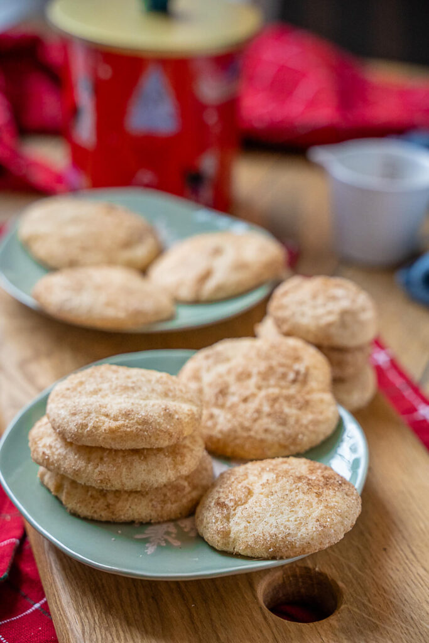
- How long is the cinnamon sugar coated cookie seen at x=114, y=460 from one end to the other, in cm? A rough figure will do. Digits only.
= 7
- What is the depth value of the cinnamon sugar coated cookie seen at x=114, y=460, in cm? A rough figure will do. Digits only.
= 45
